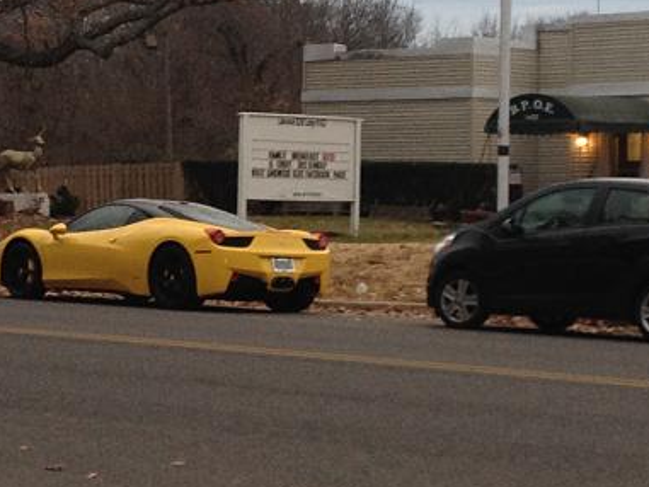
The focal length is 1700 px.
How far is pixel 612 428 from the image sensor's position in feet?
33.6

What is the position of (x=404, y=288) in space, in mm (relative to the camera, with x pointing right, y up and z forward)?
(1020, -575, 21853)

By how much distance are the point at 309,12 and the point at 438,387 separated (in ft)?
208

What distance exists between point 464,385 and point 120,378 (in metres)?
2.53

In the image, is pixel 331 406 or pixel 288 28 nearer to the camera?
pixel 331 406

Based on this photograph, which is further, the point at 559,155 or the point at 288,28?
the point at 288,28

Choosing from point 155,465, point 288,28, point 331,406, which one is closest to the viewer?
point 155,465

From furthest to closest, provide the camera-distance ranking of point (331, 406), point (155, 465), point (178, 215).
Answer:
point (178, 215) → point (331, 406) → point (155, 465)

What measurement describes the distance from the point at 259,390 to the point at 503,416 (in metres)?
1.96

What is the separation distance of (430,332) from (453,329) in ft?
2.44

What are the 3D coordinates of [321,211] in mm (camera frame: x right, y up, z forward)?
(-87, 798, 43170)

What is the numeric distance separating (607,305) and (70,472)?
8.19 m

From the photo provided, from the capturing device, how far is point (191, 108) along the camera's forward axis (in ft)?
238

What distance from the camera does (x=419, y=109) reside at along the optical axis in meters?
47.3

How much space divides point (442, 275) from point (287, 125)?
1310cm

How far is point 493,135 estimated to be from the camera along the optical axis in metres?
45.4

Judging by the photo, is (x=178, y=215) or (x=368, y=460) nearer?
(x=368, y=460)

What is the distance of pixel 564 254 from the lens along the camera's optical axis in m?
16.6

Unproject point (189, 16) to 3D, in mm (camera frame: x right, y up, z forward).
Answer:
(-5575, 9435, 70330)

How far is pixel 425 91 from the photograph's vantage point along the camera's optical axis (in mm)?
47072

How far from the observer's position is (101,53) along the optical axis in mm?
34380

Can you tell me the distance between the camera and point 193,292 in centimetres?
1869

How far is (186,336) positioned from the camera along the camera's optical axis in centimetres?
1540
